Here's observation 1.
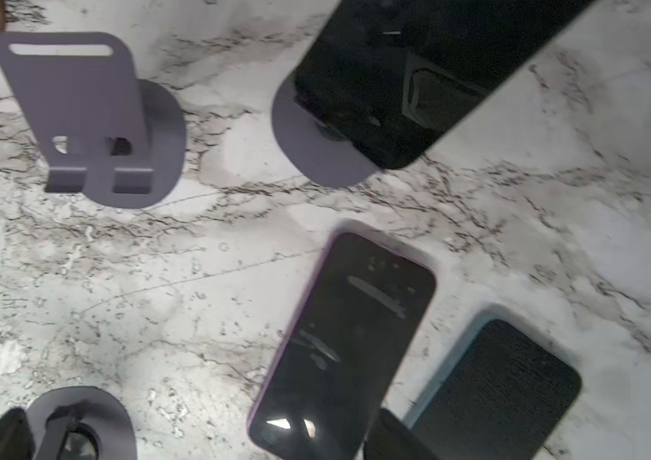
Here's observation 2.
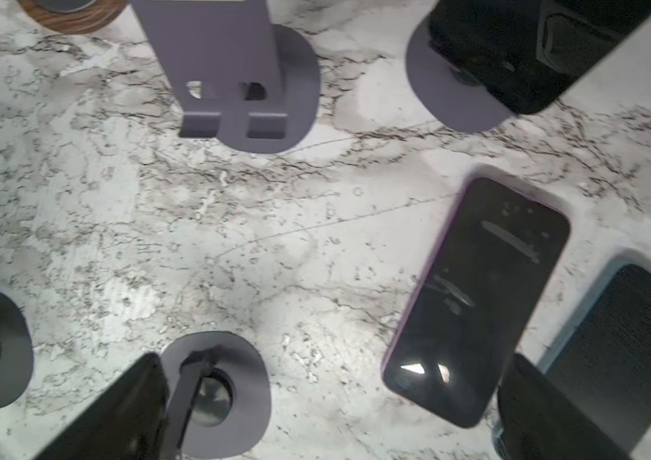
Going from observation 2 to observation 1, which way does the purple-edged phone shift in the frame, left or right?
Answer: left
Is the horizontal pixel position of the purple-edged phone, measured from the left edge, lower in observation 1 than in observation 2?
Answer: yes
